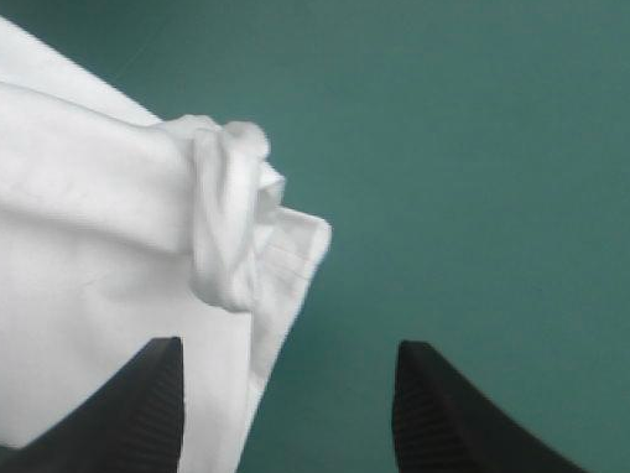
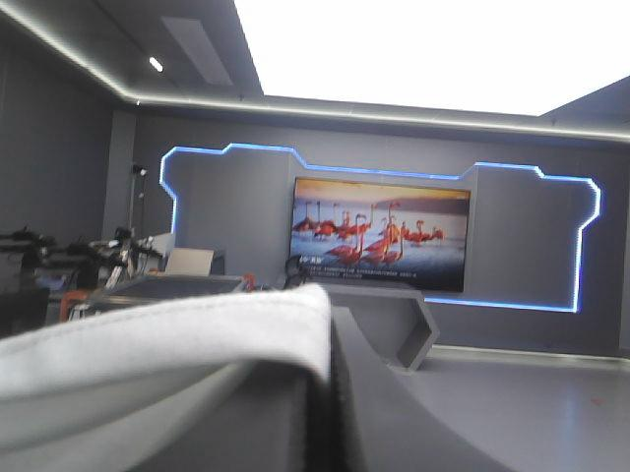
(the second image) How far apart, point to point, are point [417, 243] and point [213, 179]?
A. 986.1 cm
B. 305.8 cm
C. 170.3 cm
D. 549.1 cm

C. 170.3 cm

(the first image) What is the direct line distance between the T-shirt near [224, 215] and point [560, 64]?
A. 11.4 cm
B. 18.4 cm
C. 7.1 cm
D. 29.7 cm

B. 18.4 cm

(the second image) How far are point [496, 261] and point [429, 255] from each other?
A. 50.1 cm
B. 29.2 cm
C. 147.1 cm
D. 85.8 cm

A. 50.1 cm

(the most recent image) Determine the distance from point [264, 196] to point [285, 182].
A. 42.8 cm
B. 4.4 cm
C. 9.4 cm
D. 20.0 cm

D. 20.0 cm

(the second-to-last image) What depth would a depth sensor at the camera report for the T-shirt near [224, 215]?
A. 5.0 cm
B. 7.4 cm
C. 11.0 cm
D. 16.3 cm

D. 16.3 cm

